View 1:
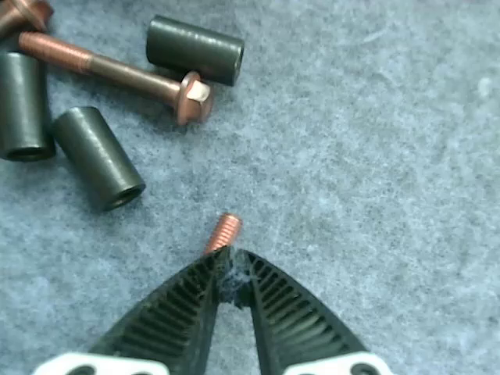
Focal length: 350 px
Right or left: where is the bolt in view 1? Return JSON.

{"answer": "left"}

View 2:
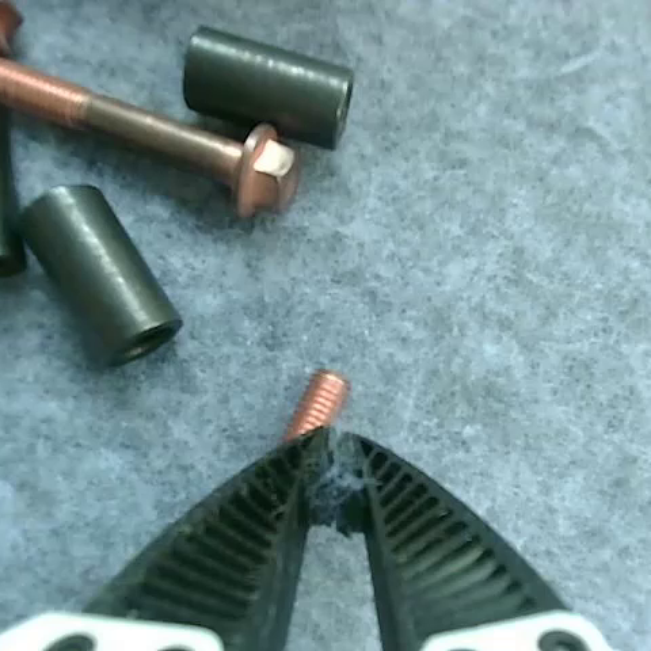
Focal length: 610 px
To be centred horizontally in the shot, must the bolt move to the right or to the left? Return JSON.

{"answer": "right"}

